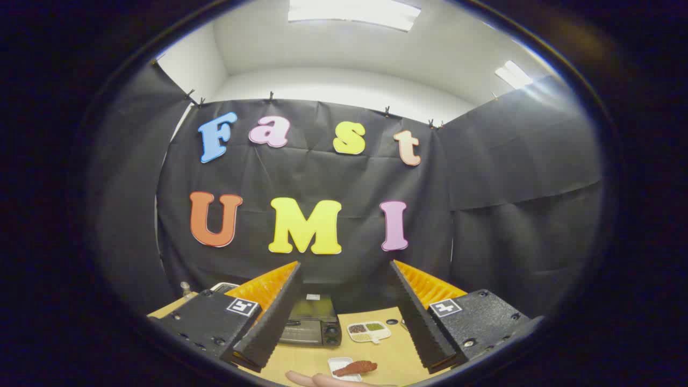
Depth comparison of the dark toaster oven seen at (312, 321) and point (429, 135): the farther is point (429, 135).
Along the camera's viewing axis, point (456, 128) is 37.7 in out.
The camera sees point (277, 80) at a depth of 51.7 in.
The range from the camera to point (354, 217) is 33.6 in.
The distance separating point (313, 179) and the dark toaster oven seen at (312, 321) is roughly 28.0 in.
